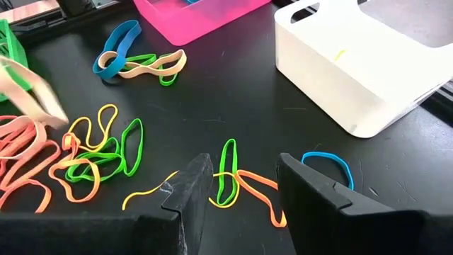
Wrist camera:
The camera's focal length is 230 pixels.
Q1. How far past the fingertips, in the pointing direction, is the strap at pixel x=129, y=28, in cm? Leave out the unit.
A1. 38.3

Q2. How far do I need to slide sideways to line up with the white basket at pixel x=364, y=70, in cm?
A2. right 19.0

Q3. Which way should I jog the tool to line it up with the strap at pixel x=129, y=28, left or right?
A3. left

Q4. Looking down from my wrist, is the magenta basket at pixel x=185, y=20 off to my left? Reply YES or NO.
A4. YES.

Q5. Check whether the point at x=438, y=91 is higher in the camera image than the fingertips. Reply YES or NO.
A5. YES.

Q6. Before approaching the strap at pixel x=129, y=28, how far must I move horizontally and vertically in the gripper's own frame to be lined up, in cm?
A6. left 19.6, up 7.5

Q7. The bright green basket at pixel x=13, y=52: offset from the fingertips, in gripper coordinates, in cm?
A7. left 34.0, up 3.7, forward 27.4

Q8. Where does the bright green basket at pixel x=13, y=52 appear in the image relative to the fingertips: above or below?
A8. Above.

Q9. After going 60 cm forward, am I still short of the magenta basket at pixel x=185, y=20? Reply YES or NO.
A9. NO.

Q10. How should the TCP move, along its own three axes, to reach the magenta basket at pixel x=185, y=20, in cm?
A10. left 7.7, up 8.4, forward 31.3

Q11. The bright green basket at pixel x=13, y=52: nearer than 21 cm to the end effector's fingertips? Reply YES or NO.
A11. NO.

